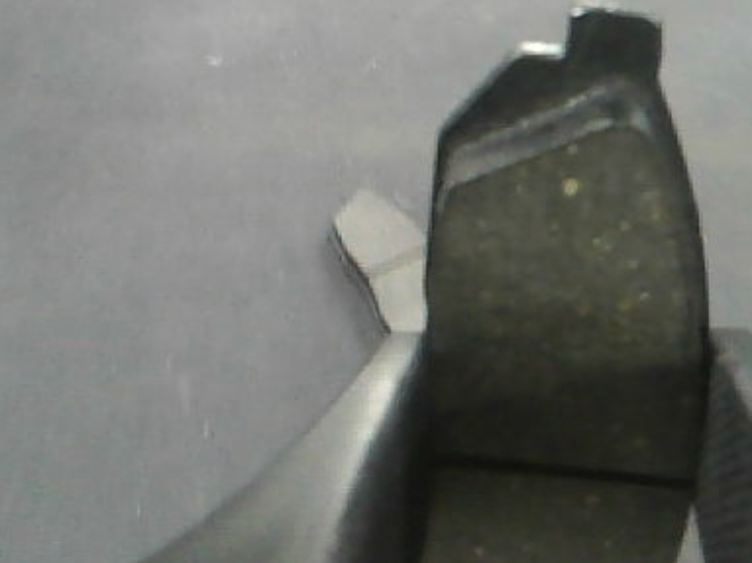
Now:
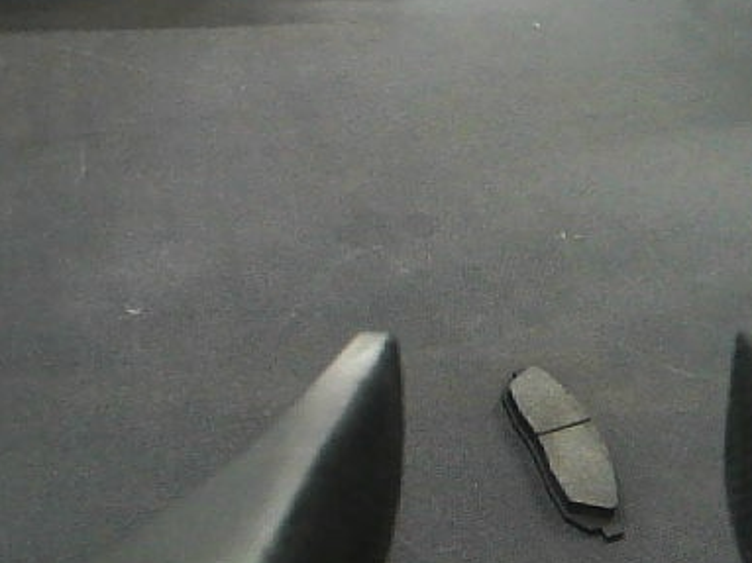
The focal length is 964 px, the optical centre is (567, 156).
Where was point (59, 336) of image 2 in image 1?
[144, 86]
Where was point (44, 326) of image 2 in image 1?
[129, 76]
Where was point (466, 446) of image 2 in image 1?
hidden
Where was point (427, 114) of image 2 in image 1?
out of view
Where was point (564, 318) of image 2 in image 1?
hidden
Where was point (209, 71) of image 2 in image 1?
out of view
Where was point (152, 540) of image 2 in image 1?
on the gripper
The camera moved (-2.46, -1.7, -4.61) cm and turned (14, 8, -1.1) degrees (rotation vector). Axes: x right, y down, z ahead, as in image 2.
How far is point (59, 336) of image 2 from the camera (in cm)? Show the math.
In image 1: (144, 86)
Lens distortion: small
With the camera's turn undone = (144, 86) rotated by (-14, -8, 1.1) degrees = (-36, 317)
Disparity in x = -36 - 59 = -95 px
Pixels from centre = -36 - 567 = -603 px
Depth = (focal length · move right - pixels from centre · move ahead) / disparity = (964 · (-2.46) - (-603) · (-4.61)) / (-95) = (-2371.44 - 2779.83) / (-95) = -5151.27 / (-95) = 54.2 cm
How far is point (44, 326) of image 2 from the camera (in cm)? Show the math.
In image 1: (129, 76)
Lens distortion: small
With the camera's turn undone = (129, 76) rotated by (-14, -8, 1.1) degrees = (-52, 306)
Disparity in x = -52 - 44 = -96 px
Pixels from centre = -52 - 567 = -619 px
Depth = (focal length · move right - pixels from centre · move ahead) / disparity = (964 · (-2.46) - (-619) · (-4.61)) / (-96) = (-2371.44 - 2853.59) / (-96) = -5225.03 / (-96) = 54.4 cm
